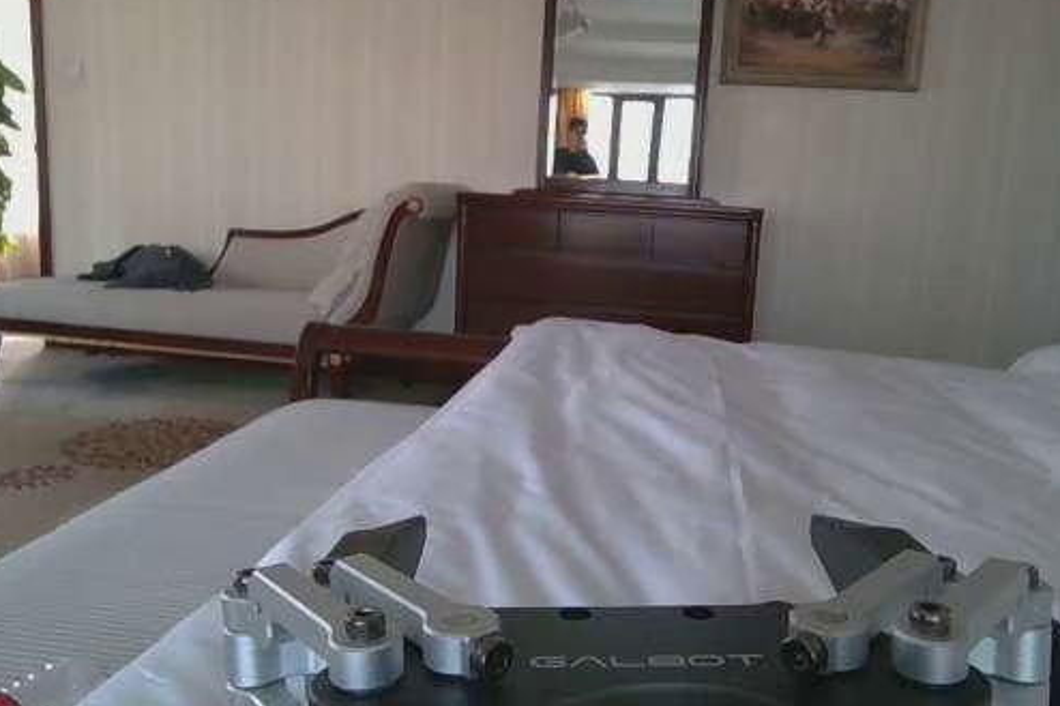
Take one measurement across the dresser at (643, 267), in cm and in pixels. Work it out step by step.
True span ≈ 115.0 cm
Edge pixels: (458, 267), (756, 267)
Apparent span = 756 - 458 = 298 px
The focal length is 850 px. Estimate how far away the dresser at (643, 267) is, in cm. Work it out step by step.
Depth = focal length * true span / apparent span = 850 * 115.0 / 298 = 328.0 cm
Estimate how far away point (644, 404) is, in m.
1.121
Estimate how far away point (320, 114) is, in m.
3.792
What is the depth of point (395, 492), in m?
0.789
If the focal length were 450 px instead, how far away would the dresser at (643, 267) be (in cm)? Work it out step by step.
Depth = focal length * true span / apparent span = 450 * 115.0 / 298 = 173.7 cm
